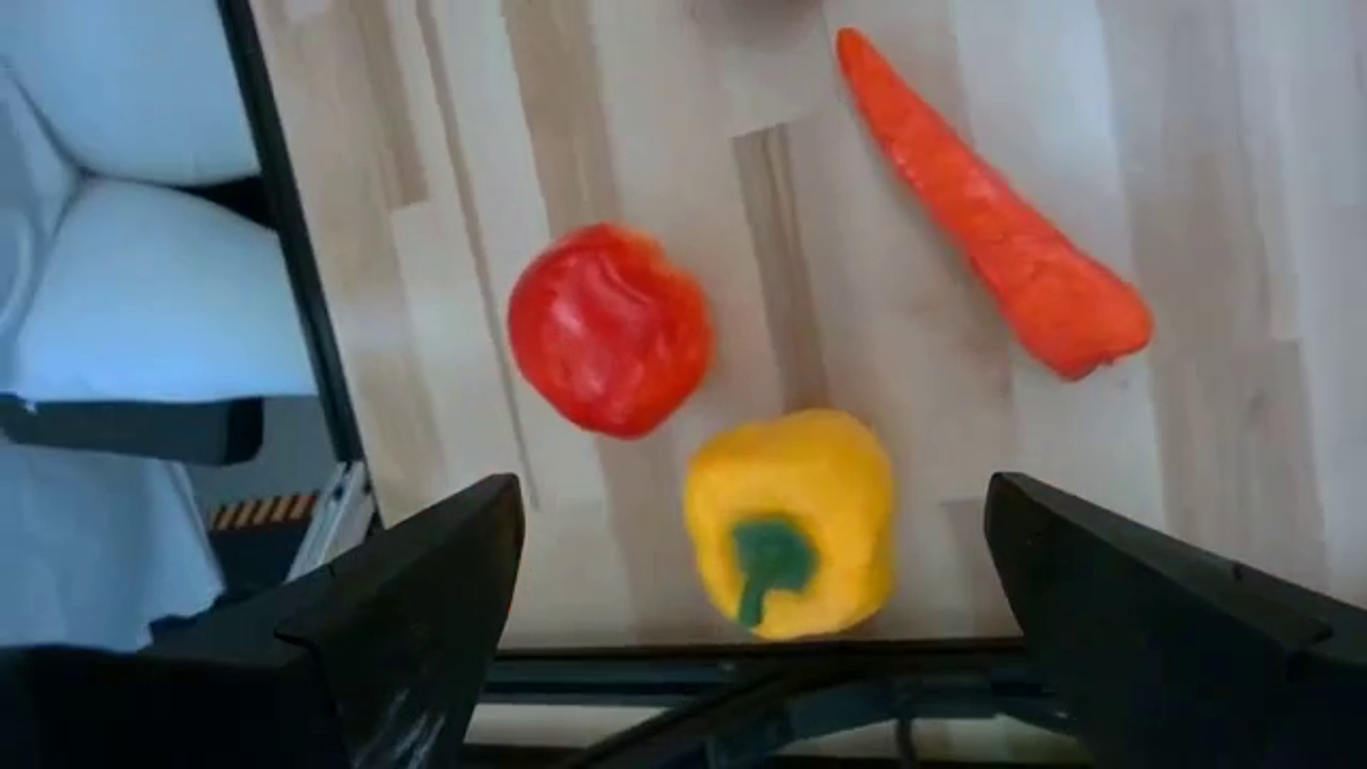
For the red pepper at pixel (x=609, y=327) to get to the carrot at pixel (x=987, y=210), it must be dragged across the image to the right.
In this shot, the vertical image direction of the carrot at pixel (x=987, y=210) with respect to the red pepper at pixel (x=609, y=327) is up.
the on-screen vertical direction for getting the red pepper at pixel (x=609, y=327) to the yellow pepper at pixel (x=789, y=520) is down
